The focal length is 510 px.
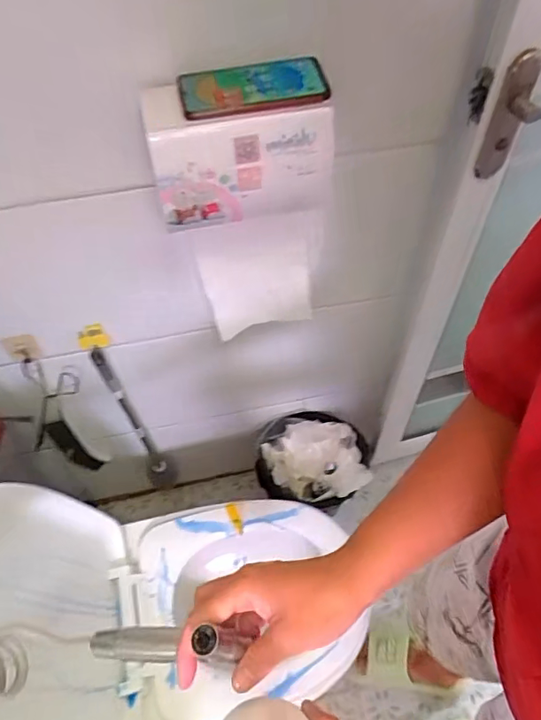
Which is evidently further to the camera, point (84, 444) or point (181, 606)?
point (84, 444)

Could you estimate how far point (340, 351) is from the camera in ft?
3.816

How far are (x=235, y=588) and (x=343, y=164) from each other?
0.655 m

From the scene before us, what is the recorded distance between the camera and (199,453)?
142.6cm

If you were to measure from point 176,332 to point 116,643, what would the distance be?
0.676 meters

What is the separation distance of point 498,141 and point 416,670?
1.052 m

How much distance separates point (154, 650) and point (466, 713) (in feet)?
3.501

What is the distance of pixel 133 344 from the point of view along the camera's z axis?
980mm

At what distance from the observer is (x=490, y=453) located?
1.119 feet

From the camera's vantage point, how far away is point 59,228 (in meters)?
0.785

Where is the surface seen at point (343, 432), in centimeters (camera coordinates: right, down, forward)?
(18.2, 18.4, 126.5)

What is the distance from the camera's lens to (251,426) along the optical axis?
4.266 ft

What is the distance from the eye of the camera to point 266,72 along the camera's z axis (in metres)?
0.624

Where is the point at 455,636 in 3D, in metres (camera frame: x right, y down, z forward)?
(0.237, 0.354, 0.624)

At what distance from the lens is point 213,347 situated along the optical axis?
1.049m

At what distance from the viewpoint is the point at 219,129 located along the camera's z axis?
0.585 metres

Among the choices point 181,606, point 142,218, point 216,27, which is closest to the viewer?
point 216,27

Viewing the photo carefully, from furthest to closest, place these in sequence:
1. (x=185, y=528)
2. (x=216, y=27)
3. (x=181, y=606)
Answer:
(x=181, y=606) > (x=185, y=528) > (x=216, y=27)

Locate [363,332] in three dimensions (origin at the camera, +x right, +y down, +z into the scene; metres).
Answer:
(0.205, -0.058, 1.133)

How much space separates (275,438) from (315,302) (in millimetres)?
377

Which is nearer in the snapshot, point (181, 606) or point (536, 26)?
point (536, 26)

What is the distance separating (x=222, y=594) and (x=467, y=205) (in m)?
0.680

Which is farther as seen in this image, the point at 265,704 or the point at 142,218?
the point at 142,218
